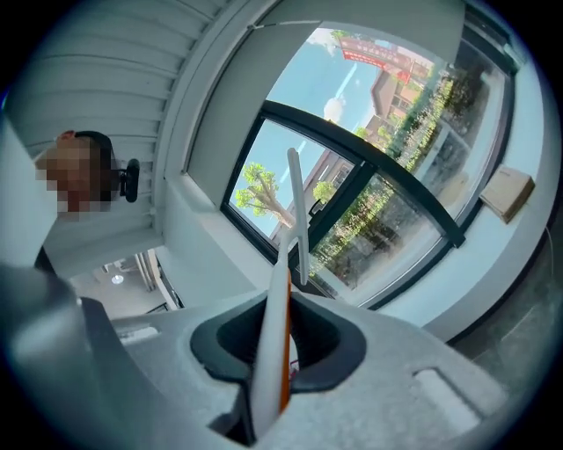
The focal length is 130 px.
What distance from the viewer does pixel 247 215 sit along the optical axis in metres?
1.034

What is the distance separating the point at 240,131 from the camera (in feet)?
2.494

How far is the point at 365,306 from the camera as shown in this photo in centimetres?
73.1

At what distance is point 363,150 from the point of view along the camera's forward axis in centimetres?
50.6

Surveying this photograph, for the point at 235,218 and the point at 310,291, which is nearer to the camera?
the point at 310,291

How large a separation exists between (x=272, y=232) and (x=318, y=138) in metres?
0.663

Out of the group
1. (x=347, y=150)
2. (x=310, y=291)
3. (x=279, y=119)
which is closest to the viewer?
(x=347, y=150)

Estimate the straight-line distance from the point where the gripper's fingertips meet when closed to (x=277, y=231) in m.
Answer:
0.826

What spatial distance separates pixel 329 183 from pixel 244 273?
2.297 feet

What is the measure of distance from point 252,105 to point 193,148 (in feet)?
2.655

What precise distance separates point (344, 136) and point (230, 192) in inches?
35.05

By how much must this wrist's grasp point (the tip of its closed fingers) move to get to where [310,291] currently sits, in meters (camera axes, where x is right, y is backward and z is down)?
(0.198, -0.738, 0.383)

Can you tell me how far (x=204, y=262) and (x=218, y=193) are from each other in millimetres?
555

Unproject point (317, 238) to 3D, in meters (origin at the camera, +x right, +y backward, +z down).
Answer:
(0.197, -0.753, 0.067)

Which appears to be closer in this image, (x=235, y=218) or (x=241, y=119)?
(x=241, y=119)

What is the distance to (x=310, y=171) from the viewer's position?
28.86 inches

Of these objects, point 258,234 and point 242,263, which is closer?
point 242,263

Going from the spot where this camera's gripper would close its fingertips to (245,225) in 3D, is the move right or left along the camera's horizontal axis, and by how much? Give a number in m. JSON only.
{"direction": "left", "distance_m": 0.271}

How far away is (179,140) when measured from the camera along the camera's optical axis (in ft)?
3.227

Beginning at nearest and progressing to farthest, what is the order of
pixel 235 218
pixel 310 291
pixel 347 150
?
1. pixel 347 150
2. pixel 310 291
3. pixel 235 218

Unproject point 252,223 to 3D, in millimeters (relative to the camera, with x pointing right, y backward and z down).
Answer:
(-231, -1022, -26)

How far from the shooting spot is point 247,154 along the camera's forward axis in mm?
880

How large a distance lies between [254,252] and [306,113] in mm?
903

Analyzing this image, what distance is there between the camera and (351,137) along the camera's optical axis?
51.5 centimetres

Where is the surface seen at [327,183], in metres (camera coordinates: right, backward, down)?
(0.249, -0.702, -0.243)

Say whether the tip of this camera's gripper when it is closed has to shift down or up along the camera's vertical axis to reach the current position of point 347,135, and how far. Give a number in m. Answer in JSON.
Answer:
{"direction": "up", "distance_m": 0.484}

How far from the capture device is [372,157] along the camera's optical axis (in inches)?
19.50
